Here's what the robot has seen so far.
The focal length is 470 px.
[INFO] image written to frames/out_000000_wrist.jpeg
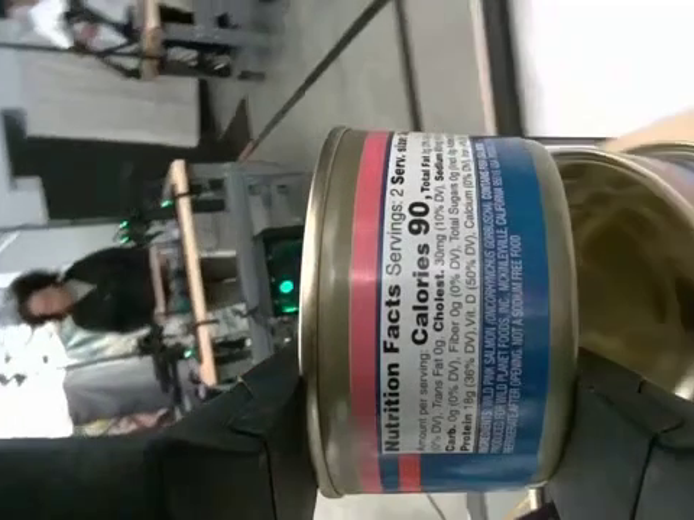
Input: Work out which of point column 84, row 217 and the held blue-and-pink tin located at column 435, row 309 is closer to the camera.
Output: The held blue-and-pink tin located at column 435, row 309.
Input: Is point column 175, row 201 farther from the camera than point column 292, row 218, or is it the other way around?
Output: Point column 292, row 218.
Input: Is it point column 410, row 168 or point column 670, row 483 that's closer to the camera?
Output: Point column 670, row 483.
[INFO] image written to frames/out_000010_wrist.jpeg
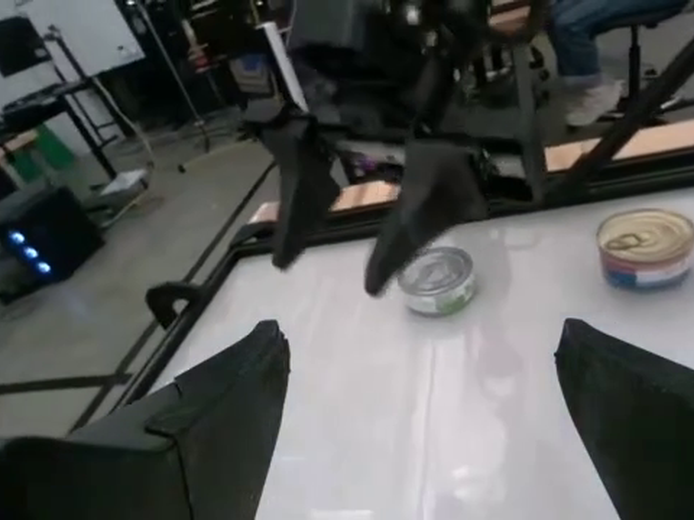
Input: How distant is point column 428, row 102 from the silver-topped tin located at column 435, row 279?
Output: 29 cm.
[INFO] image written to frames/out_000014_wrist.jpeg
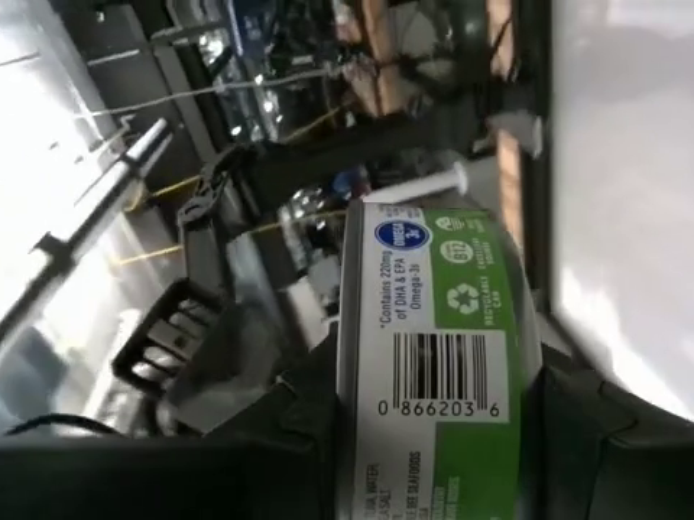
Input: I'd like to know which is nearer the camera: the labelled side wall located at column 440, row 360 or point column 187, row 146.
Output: The labelled side wall located at column 440, row 360.
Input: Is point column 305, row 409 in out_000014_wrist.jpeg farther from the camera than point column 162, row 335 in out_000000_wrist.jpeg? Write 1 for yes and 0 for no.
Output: 0
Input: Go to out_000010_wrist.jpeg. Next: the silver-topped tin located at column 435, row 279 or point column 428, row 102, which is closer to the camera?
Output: Point column 428, row 102.
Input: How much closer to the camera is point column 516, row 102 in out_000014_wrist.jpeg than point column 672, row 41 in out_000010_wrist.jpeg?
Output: 180 cm.
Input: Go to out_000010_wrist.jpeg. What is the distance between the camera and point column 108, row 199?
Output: 394 cm.
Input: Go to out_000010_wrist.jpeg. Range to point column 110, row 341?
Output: 241 cm.
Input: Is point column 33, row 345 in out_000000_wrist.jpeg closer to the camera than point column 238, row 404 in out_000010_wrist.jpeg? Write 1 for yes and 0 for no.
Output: 0
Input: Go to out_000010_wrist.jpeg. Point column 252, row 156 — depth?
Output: 411 cm.
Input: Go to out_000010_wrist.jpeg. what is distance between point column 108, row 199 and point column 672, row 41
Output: 406 cm.
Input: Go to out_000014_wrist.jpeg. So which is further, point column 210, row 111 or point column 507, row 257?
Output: Point column 210, row 111.
